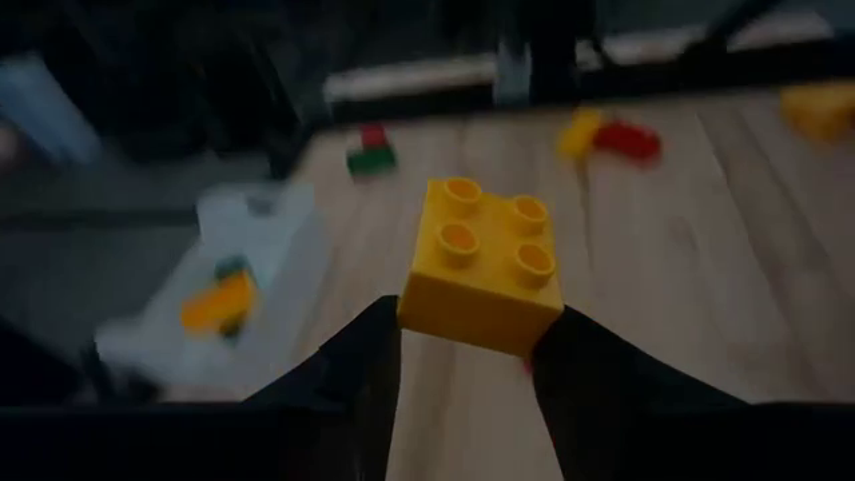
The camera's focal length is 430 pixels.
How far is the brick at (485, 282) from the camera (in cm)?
9.6
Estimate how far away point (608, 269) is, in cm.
38.8
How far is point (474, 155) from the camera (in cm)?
55.4
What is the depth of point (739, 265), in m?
0.362
